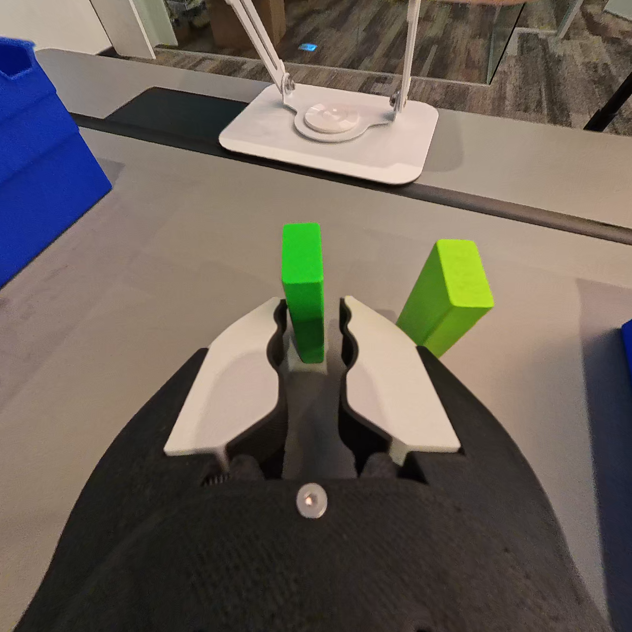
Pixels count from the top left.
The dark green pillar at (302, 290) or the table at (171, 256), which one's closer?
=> dark green pillar
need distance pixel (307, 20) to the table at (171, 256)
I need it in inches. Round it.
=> 157
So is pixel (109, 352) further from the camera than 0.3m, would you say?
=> no
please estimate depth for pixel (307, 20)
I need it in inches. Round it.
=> 109
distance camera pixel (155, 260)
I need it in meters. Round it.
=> 0.22
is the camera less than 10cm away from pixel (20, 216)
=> no
